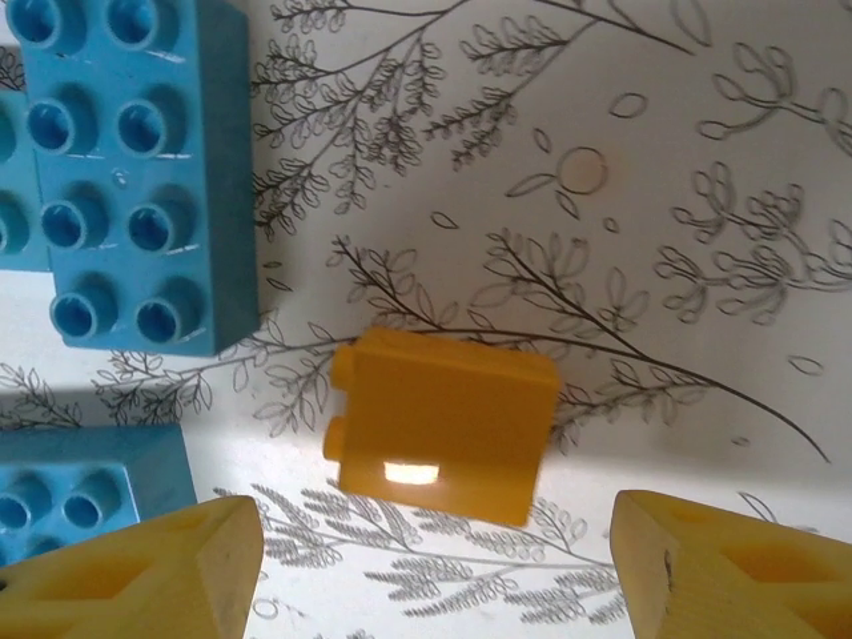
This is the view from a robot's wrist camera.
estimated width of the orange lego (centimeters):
3.8
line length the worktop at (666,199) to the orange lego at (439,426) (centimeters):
6.0
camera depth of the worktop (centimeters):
9.8
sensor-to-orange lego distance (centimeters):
9.7
